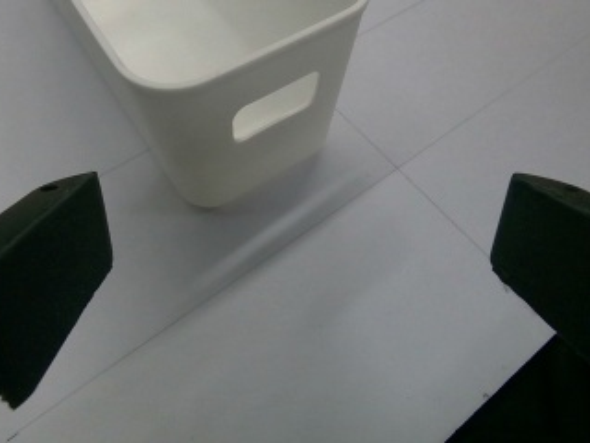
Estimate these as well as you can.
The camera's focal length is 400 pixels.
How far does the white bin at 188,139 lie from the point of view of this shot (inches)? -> 5.6 in
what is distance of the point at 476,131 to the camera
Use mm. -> 235 mm
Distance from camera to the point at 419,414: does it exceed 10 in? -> no
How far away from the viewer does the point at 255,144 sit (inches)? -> 6.7 in
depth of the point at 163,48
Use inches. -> 9.9 in
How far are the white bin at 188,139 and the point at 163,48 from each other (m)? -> 0.144 m
